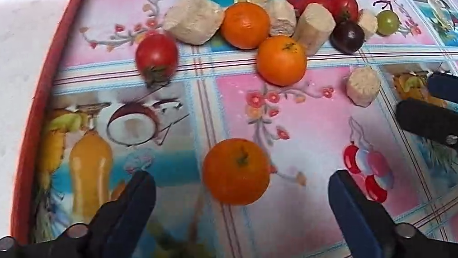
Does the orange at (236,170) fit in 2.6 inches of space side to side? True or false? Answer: true
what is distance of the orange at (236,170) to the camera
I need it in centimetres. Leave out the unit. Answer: 13.0
